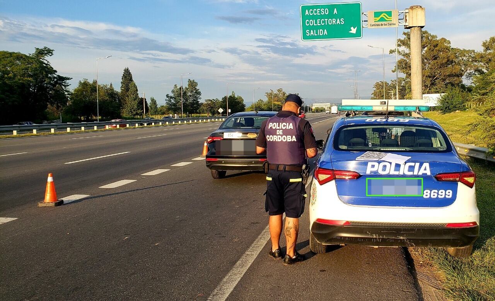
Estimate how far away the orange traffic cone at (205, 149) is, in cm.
1068.0
